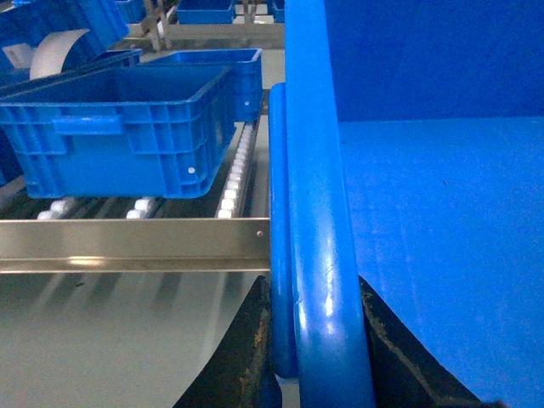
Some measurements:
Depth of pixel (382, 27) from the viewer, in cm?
23.7 centimetres or so.
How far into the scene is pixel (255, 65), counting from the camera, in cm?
I'd say 91.4 centimetres.
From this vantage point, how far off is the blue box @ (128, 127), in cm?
It's about 51.1 centimetres away.
